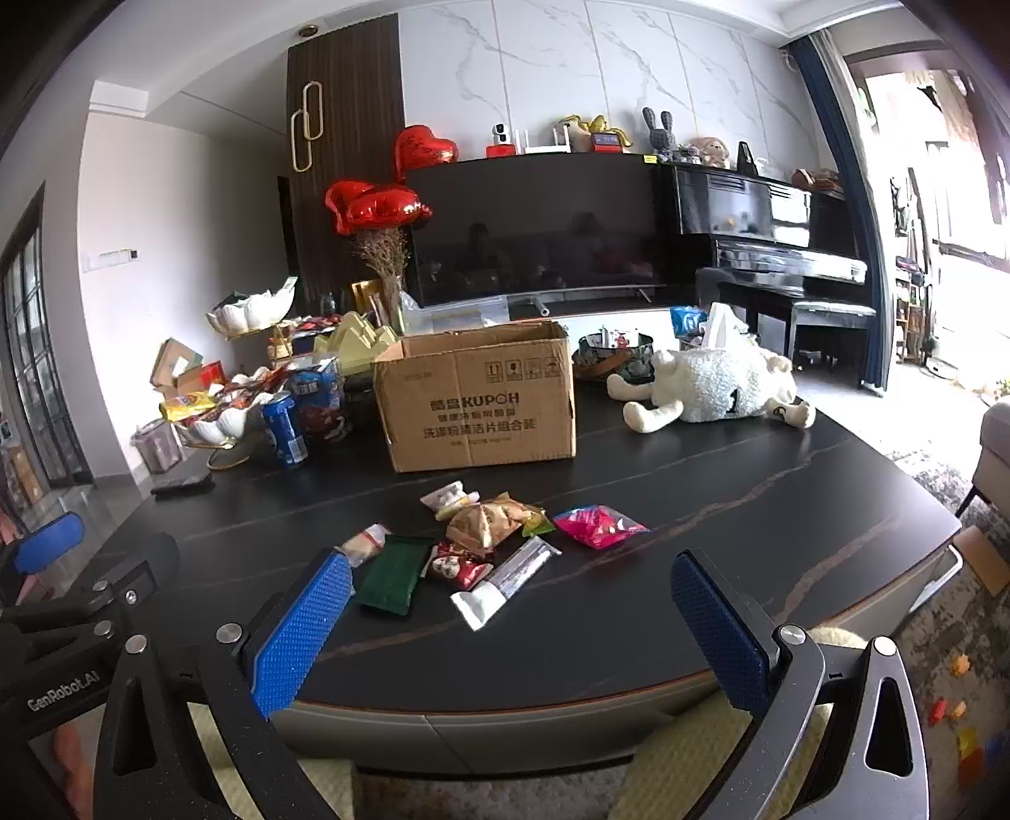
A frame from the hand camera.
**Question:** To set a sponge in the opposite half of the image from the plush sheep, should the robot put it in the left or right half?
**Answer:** left

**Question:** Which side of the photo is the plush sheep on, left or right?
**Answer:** right

